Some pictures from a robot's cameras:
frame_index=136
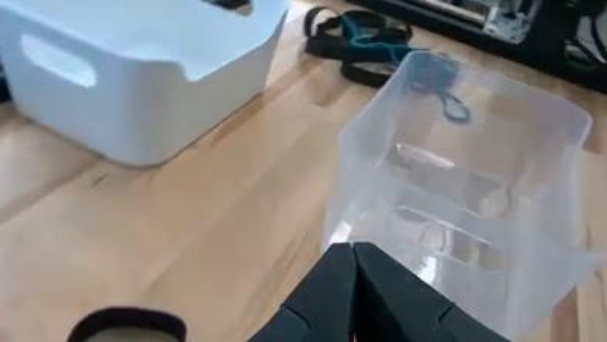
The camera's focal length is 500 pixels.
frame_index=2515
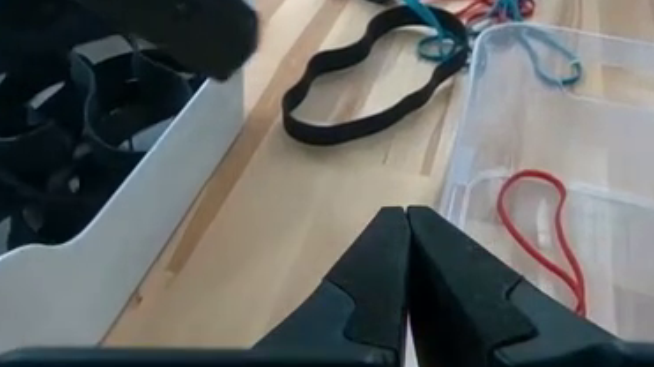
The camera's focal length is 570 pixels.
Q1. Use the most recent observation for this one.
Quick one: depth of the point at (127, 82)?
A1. 12 inches

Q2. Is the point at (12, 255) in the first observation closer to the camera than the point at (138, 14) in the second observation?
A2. no

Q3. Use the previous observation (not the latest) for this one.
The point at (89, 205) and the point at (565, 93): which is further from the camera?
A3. the point at (565, 93)

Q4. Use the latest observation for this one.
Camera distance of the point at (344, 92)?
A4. 13 inches

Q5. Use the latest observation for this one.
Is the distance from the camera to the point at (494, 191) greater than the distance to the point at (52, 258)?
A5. yes

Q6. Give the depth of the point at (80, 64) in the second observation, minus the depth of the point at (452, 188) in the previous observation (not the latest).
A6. -4 inches

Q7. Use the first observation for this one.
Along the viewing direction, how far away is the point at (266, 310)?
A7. 10 inches

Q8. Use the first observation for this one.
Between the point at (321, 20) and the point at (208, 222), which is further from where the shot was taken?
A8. the point at (321, 20)

